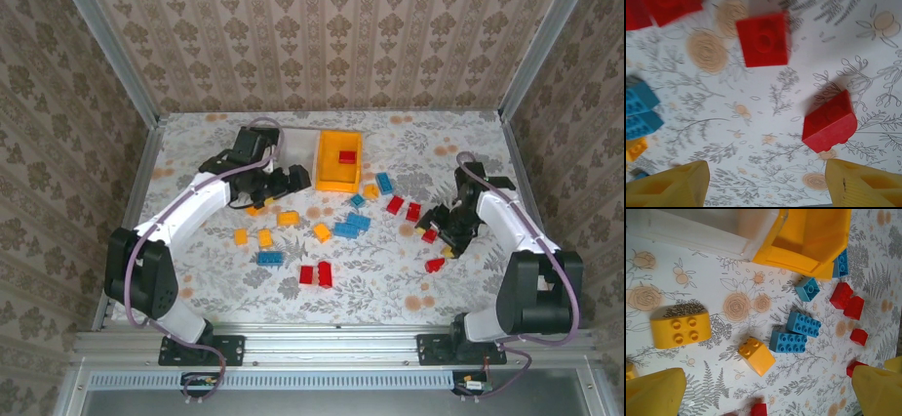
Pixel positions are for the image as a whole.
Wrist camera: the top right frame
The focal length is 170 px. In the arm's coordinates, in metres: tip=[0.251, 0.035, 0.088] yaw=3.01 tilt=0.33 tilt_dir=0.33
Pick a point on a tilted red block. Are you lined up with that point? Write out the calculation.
Tilted red block: pixel (828, 122)
Going straight down, the gripper lands at: (790, 96)
Error right in the image ≈ 0.034 m
Error up in the image ≈ -0.001 m
Image right, in the arm's axes = (cos(yaw), sin(yaw)) = (cos(3.01), sin(3.01)) = (-0.991, 0.131)
Image up, in the arm's axes = (-sin(yaw), cos(yaw)) = (-0.131, -0.991)
Move = error right × image right + error up × image up = 0.034 × (-0.991, 0.131) + (-0.001) × (-0.131, -0.991) = (-0.034, 0.005) m
Goal = tip + move = (0.251, 0.035) + (-0.034, 0.005) = (0.217, 0.040) m
Length of the move = √((-0.034)² + 0.005²) = 0.034 m
Lined up (within 0.02 m)? 0.034 ≥ 0.02, so no
